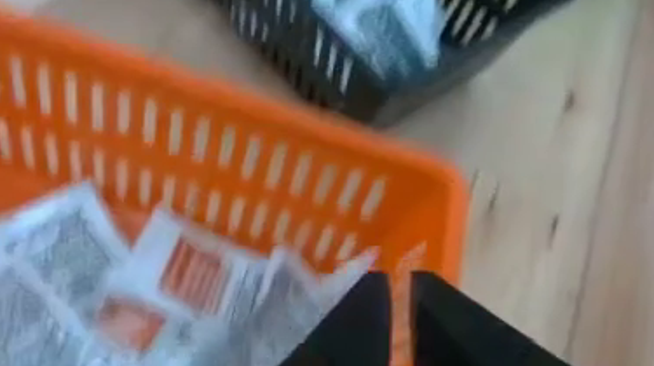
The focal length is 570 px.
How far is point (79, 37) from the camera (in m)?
0.139
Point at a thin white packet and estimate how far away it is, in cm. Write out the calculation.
Position in the image: (58, 230)
Edge pixels: (36, 271), (94, 188)
Apparent size = sqrt((94 - 36)^2 + (271 - 188)^2) = 101 px
Actual size: about 3.0 cm
Depth = focal length * actual size / apparent size = 570 * 3.0 / 101 = 16.9 cm
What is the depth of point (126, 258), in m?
0.168
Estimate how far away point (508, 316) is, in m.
0.199
